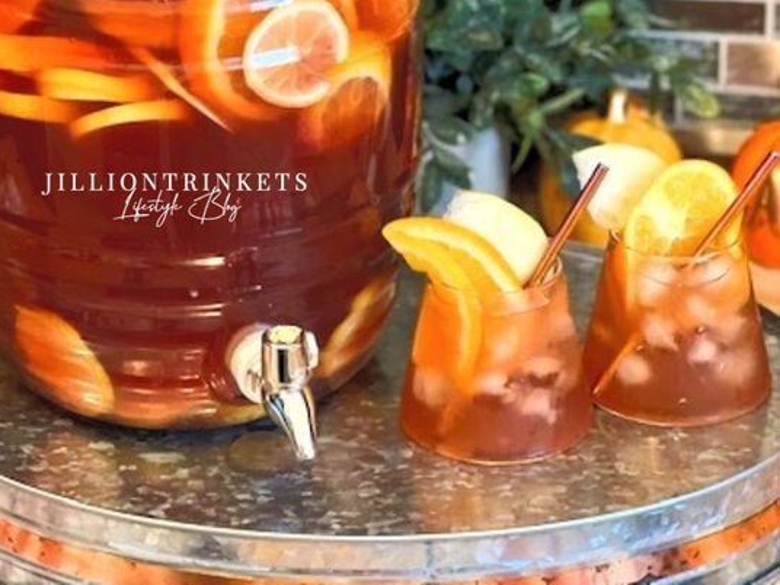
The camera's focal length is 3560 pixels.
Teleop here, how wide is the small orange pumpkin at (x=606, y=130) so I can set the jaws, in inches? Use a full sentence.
Edge to edge, the small orange pumpkin at (x=606, y=130) spans 3.2 in.
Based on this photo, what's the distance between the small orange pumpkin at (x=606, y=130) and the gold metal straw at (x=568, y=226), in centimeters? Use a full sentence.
In the real scene, the small orange pumpkin at (x=606, y=130) and the gold metal straw at (x=568, y=226) are separated by 31.9 cm, point to point.
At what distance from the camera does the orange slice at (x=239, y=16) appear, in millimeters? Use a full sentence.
From the lens, the orange slice at (x=239, y=16) is about 1525 mm away.
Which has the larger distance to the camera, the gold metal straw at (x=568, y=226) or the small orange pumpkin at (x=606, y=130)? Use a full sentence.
Comparing the small orange pumpkin at (x=606, y=130) and the gold metal straw at (x=568, y=226), the more distant object is the small orange pumpkin.
